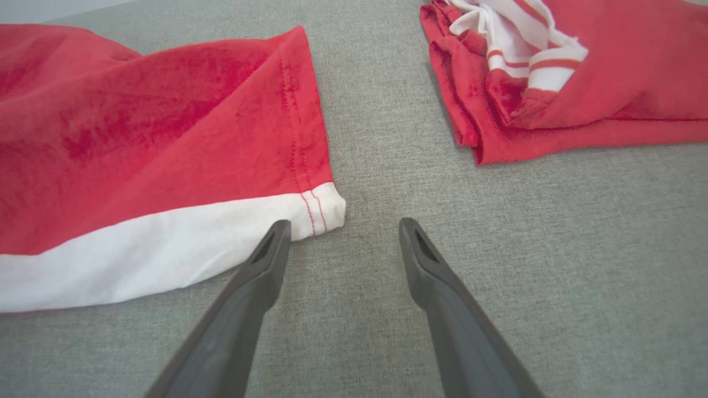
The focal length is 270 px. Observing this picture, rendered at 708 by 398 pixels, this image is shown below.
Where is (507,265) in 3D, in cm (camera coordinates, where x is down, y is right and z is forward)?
(2.9, 6.6, 11.5)

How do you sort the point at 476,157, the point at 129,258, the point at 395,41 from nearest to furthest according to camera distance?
the point at 129,258 < the point at 476,157 < the point at 395,41

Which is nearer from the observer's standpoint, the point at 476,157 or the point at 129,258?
the point at 129,258

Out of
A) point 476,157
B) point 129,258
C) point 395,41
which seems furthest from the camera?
point 395,41

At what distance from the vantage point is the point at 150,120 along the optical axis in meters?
0.128

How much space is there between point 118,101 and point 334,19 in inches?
6.36

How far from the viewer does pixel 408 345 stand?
4.08 inches

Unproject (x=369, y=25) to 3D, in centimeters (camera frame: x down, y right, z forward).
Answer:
(-13.1, 1.3, 20.4)

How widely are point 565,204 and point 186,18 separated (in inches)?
12.29

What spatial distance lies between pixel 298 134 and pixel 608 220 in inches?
5.97

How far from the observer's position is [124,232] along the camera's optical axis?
0.365 ft

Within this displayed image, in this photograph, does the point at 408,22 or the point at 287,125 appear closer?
the point at 287,125

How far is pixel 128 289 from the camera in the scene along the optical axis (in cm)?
11.3

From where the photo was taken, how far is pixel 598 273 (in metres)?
0.112

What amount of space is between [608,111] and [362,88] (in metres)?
0.127

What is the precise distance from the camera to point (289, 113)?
135mm

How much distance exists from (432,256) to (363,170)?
0.064m

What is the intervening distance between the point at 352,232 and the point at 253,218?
4.4 centimetres

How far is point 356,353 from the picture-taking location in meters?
0.104

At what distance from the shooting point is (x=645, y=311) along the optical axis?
4.10 inches

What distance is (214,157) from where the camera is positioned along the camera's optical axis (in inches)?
4.78

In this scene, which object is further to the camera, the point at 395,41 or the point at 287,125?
the point at 395,41

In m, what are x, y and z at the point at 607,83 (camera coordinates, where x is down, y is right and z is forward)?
(-0.057, 0.126, 0.128)
